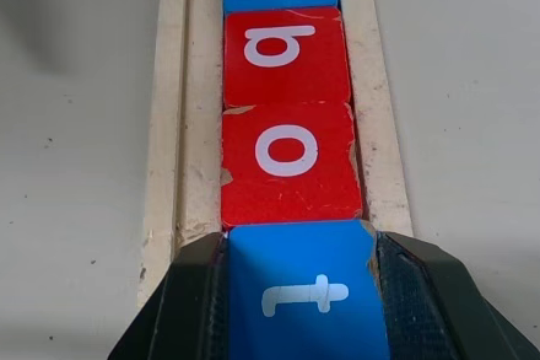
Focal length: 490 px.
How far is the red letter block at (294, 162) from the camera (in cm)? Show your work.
Physical span: about 2.9 cm
Edge pixels: (223, 168), (355, 158)
Span in the image = sqrt((355 - 223)^2 + (168 - 158)^2) = 132 px
Depth = focal length * physical span / span in the image = 490 * 2.9 / 132 = 10.8 cm
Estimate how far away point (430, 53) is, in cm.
12.8
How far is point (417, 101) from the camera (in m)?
0.122
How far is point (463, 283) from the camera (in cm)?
7.3
